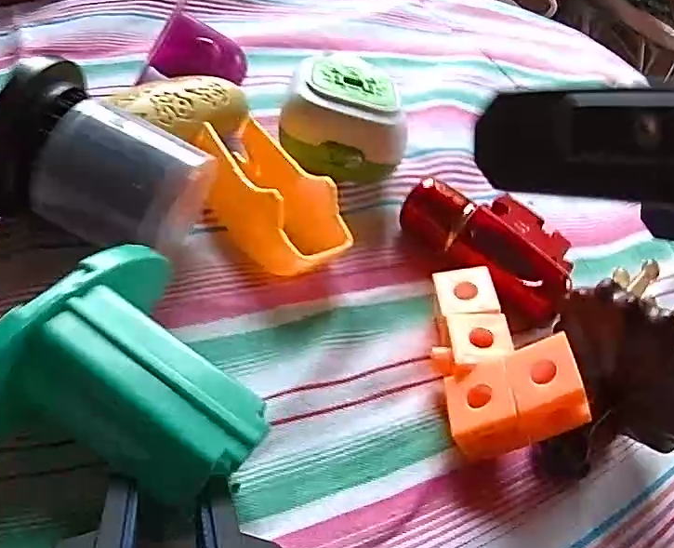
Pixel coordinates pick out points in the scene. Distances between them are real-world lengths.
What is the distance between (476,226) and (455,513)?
105 mm

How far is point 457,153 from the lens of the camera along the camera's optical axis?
286 mm

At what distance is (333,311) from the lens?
0.611 feet

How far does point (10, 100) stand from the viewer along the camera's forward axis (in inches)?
5.59

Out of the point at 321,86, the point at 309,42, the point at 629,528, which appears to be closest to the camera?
the point at 629,528

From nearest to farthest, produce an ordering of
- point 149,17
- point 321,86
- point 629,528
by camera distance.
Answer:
point 629,528
point 321,86
point 149,17

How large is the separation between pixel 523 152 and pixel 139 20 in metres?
0.277

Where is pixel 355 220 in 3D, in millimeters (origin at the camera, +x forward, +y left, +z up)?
(225, -8, 21)

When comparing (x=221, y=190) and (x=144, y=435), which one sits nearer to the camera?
(x=144, y=435)

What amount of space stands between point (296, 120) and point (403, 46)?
7.83 inches

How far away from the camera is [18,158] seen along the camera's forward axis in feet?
0.477

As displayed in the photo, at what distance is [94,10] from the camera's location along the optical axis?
29.0 cm

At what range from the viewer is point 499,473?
161 mm

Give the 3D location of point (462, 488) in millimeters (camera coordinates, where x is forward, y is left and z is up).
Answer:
(154, -39, -59)

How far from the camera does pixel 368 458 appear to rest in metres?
0.152

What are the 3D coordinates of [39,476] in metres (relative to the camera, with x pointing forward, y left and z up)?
(0.117, 0.070, -0.049)

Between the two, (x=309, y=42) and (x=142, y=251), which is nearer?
(x=142, y=251)

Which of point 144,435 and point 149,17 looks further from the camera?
point 149,17

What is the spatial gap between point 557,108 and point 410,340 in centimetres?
11.3

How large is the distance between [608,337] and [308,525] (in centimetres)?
10.3

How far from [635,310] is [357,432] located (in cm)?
9.0

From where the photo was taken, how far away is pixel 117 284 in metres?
0.129

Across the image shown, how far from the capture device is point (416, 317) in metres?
0.197
